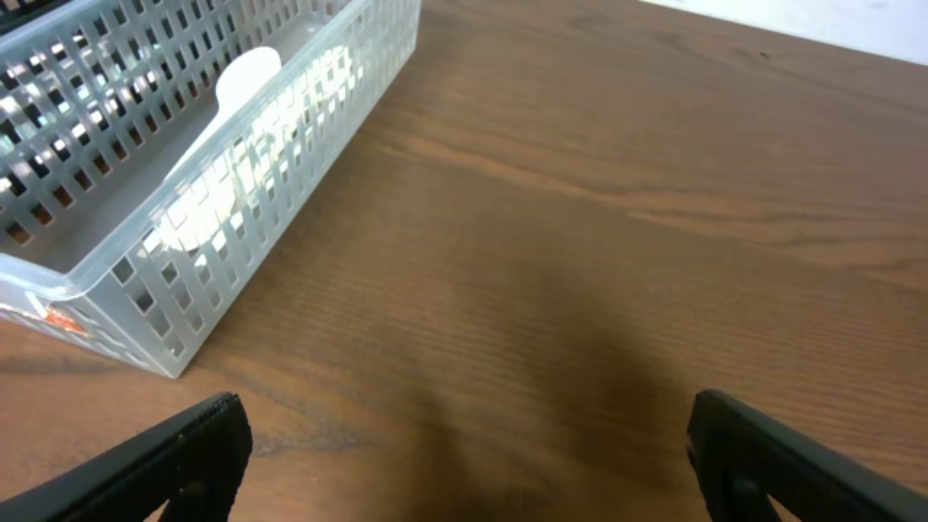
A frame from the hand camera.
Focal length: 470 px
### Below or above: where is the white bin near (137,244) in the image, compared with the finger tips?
Above

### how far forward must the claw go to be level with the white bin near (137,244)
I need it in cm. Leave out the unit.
7.2

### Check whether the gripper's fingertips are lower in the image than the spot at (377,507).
Nope

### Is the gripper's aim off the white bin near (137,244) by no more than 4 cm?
Nope

